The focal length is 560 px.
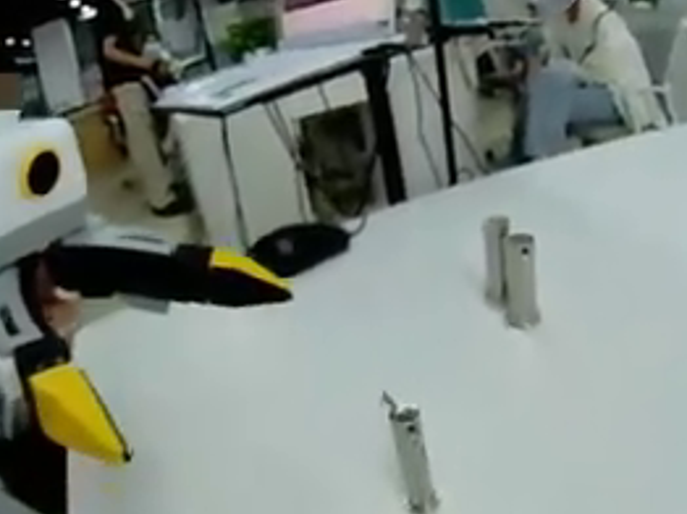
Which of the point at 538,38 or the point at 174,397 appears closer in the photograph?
the point at 174,397

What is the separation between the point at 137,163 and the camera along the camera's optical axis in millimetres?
3588

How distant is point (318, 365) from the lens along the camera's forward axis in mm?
386

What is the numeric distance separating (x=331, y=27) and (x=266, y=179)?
2.862 ft

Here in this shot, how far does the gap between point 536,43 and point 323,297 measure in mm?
2140

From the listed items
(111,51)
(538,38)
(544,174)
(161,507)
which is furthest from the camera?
(111,51)

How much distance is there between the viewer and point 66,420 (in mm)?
183

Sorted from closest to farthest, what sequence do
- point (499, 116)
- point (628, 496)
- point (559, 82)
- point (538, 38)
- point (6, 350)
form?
point (6, 350), point (628, 496), point (559, 82), point (538, 38), point (499, 116)

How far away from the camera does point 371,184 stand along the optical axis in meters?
2.649

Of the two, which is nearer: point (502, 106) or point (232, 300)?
point (232, 300)

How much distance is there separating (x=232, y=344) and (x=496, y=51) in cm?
242.1

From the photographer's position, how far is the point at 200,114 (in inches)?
24.72

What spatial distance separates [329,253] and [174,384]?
7.95 inches

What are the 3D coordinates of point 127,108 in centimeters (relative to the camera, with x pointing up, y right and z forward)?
(101.5, -145.7, 343.9)

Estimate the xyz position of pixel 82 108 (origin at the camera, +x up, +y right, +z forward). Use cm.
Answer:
(142.6, -244.2, 464.9)

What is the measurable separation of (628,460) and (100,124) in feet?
16.476

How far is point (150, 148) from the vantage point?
11.633 feet

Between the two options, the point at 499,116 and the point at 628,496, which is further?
the point at 499,116

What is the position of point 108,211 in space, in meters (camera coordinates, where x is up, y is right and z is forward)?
(0.378, -1.754, 3.882)

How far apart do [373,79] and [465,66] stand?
1460 mm

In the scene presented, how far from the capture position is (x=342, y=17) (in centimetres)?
73.5

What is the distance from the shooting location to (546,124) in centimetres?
202.6

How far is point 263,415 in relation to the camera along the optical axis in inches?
13.74
